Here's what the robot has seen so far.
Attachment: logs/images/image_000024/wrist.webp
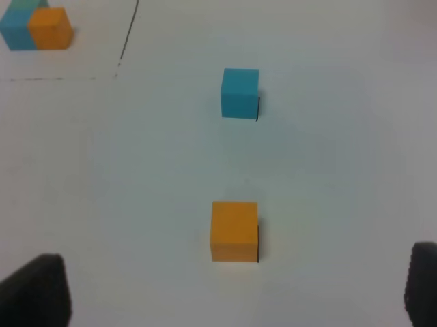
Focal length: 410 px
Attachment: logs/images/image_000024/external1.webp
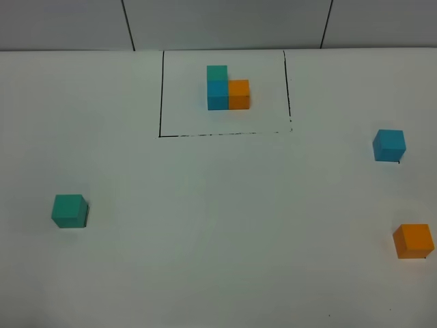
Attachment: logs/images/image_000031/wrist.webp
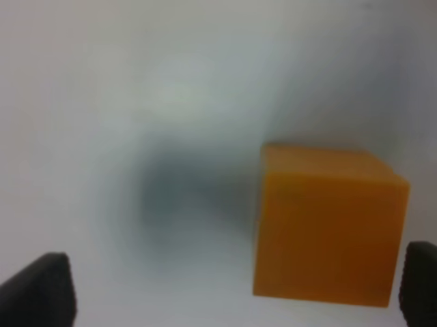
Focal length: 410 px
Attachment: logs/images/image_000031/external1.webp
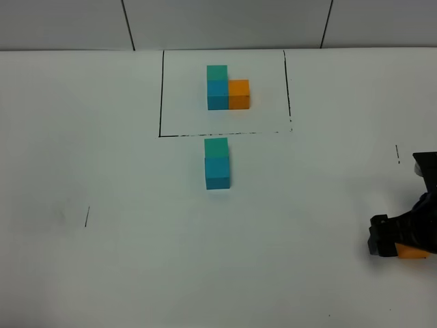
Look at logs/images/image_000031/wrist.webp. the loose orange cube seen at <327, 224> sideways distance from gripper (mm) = right by 28
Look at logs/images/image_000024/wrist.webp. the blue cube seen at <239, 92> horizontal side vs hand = right
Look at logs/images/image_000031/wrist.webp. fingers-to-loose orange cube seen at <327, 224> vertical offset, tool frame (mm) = up by 12
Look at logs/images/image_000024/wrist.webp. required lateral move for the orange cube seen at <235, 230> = right
